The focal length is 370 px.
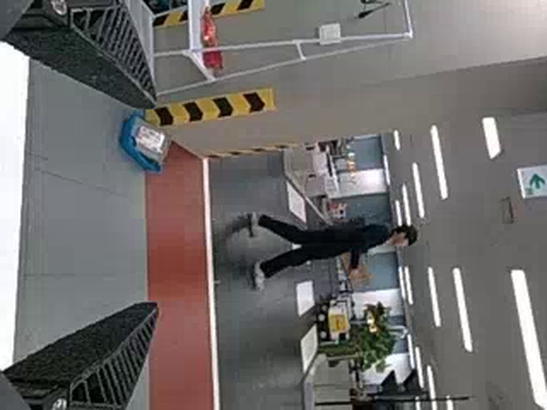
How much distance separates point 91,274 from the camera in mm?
1723

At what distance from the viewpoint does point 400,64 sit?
6.494ft

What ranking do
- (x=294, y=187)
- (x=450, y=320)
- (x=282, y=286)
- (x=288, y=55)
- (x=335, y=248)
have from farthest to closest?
(x=294, y=187) > (x=450, y=320) > (x=282, y=286) > (x=335, y=248) > (x=288, y=55)

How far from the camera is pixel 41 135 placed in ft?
5.11

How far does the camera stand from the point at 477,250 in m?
4.63

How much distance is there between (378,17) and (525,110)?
128.3 cm

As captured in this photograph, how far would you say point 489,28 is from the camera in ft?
6.20

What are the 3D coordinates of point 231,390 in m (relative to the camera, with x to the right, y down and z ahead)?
(-0.344, 1.556, 3.146)

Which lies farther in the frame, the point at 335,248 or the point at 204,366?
the point at 335,248

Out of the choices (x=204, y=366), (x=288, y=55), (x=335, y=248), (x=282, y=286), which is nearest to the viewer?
(x=288, y=55)

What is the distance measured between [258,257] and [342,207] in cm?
978.9

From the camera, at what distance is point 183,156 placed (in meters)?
2.79

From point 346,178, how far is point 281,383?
9.89m

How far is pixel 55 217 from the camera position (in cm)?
157.2

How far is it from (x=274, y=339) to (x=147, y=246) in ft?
9.87

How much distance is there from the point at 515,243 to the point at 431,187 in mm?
3873

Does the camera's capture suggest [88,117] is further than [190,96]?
No

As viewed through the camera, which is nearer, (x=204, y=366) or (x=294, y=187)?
(x=204, y=366)

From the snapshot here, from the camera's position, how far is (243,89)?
7.216 feet

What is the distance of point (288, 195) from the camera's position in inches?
273.54

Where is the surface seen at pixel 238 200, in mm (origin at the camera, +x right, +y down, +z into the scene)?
(-357, -45, 3952)

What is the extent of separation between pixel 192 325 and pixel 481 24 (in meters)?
2.58

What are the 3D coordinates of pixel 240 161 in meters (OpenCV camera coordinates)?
(-0.357, -0.482, 4.153)
